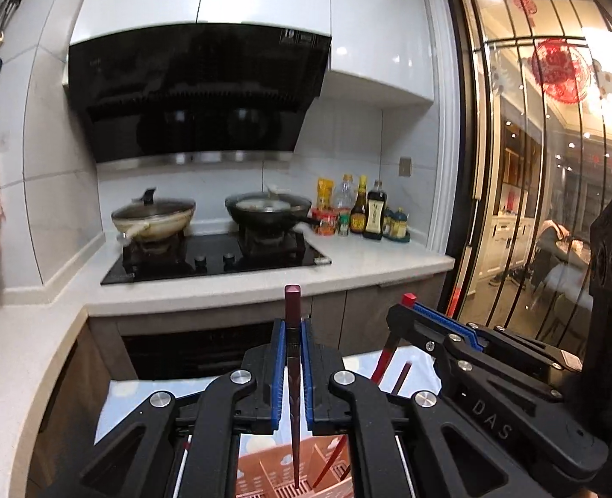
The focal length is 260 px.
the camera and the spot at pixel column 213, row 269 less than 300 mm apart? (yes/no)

No.

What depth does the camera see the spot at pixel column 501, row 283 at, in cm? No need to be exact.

84 cm.

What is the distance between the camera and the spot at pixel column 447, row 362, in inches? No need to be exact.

4 in.

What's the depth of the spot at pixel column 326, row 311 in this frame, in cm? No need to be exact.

82 cm.

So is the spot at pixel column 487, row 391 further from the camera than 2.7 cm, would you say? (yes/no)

Yes.

